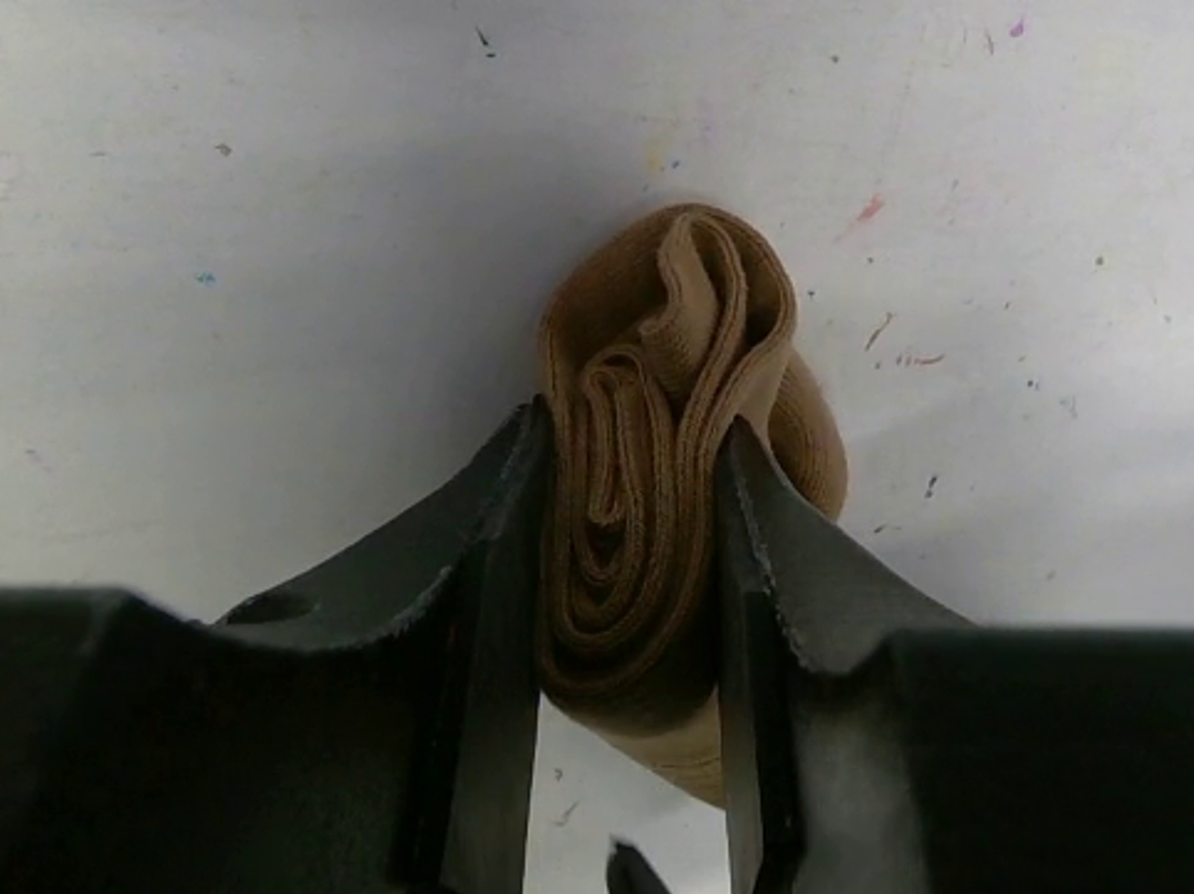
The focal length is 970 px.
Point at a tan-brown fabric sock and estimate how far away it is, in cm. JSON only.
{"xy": [667, 335], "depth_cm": 13.6}
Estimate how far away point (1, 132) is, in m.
0.106
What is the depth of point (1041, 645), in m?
0.034
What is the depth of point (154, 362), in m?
0.125
